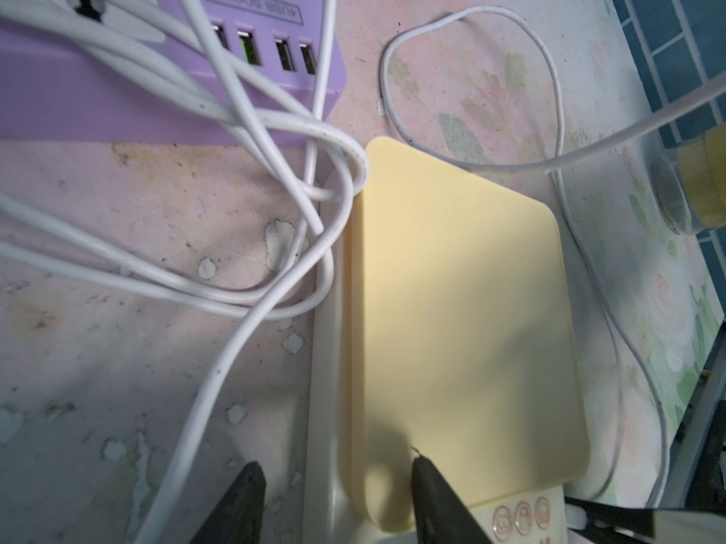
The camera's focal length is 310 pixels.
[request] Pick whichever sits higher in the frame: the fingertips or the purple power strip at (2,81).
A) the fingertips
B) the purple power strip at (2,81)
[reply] B) the purple power strip at (2,81)
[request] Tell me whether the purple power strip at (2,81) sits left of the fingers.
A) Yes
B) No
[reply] A) Yes
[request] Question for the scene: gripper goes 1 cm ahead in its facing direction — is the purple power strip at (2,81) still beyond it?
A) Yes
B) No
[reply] A) Yes
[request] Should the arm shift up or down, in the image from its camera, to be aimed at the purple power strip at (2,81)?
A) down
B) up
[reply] B) up
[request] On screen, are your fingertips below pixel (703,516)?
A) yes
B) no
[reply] B) no
